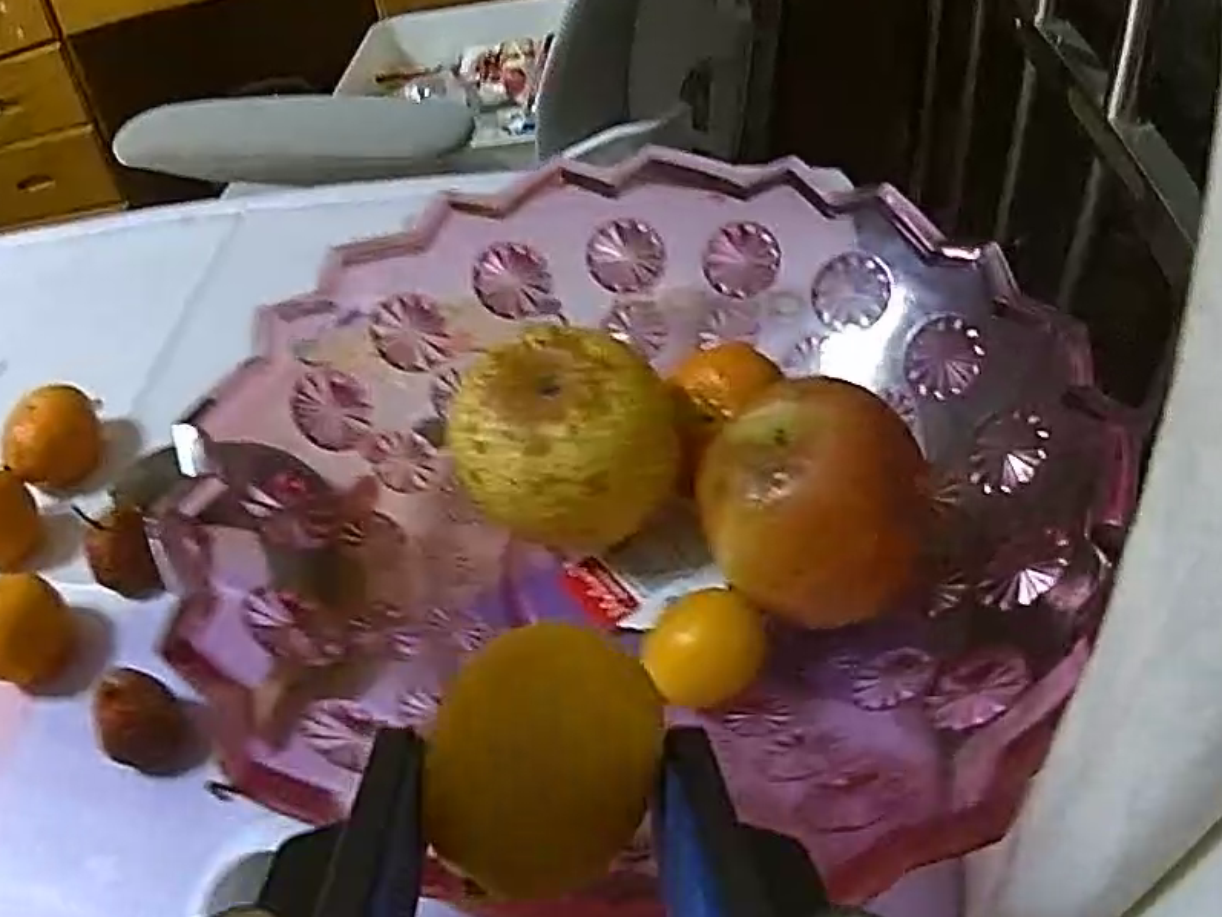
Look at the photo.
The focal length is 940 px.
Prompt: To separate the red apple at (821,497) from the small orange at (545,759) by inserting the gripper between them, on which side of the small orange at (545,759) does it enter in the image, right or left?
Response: right

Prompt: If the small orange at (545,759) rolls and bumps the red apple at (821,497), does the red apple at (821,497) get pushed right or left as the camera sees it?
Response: right

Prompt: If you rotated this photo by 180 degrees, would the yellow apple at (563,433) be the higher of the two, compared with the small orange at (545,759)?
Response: no

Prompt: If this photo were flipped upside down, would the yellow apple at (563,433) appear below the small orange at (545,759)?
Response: yes

